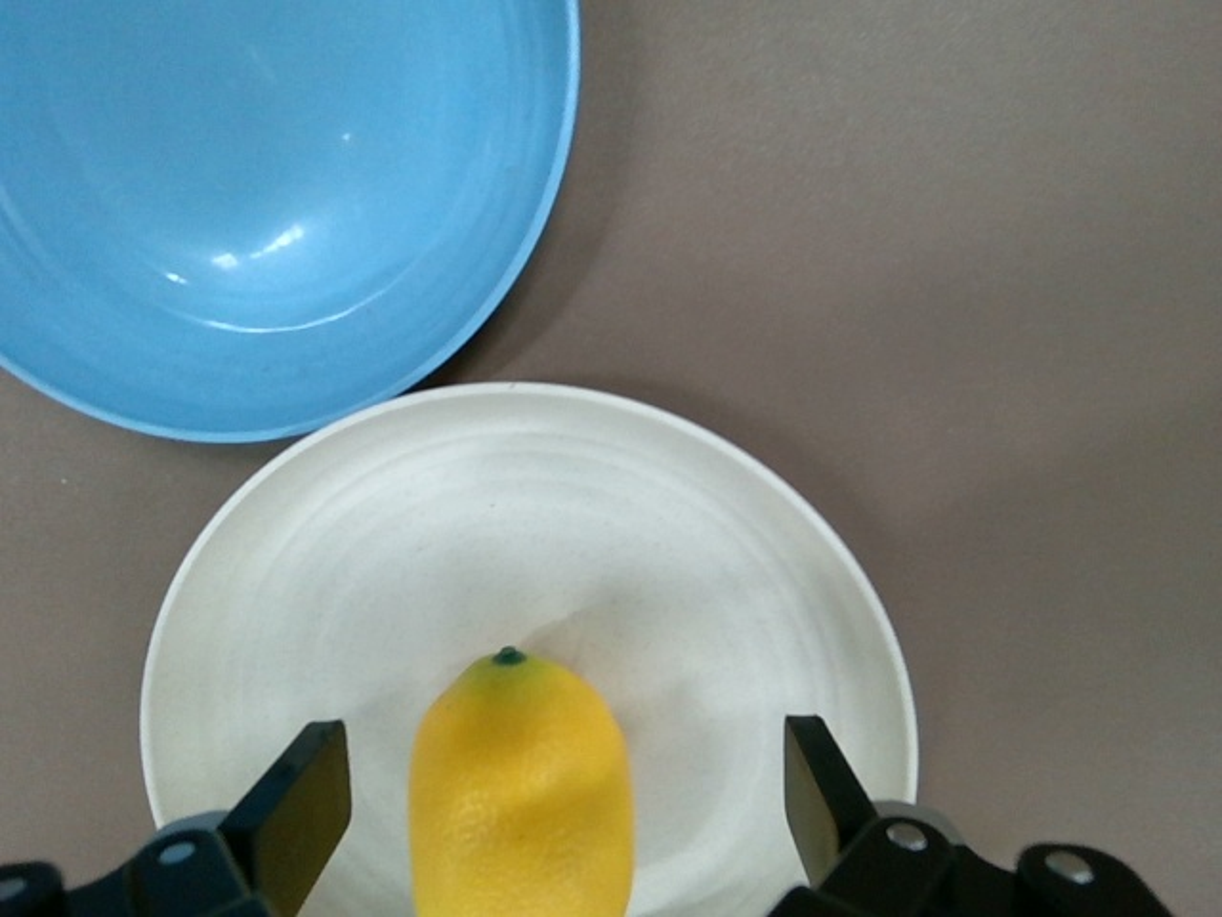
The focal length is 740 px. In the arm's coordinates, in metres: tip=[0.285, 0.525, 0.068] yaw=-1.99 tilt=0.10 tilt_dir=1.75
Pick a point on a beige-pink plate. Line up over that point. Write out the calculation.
Beige-pink plate: pixel (669, 516)
Where the gripper would land: (594, 624)
Gap right in the picture ≈ 0.023 m
Gap up in the picture ≈ 0.034 m
Picture right, in the arm's axes = (cos(yaw), sin(yaw)) = (cos(-1.99), sin(-1.99)) = (-0.407, -0.913)
Picture up, in the arm's axes = (-sin(yaw), cos(yaw)) = (0.913, -0.407)
Move = gap right * picture right + gap up * picture up = 0.023 * (-0.407, -0.913) + 0.034 * (0.913, -0.407) = (0.022, -0.035) m
Goal = tip + move = (0.285, 0.525) + (0.022, -0.035) = (0.307, 0.490) m
Distance to move = sqrt(0.022^2 + (-0.035)^2) = 0.041 m
Already lined up (within 0.02 m)? 0.041 >= 0.02, so no
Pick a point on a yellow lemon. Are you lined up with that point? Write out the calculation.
Yellow lemon: pixel (520, 793)
Where the gripper would land: (594, 624)
Gap right in the picture ≈ -0.012 m
Gap up in the picture ≈ -0.020 m
Picture right, in the arm's axes = (cos(yaw), sin(yaw)) = (cos(-1.99), sin(-1.99)) = (-0.407, -0.913)
Picture up, in the arm's axes = (-sin(yaw), cos(yaw)) = (0.913, -0.407)
Move = gap right * picture right + gap up * picture up = -0.012 * (-0.407, -0.913) + (-0.020) * (0.913, -0.407) = (-0.013, 0.019) m
Goal = tip + move = (0.285, 0.525) + (-0.013, 0.019) = (0.272, 0.544) m
Distance to move = sqrt((-0.013)^2 + 0.019^2) = 0.023 m
Lined up (within 0.02 m)? 0.023 >= 0.02, so no
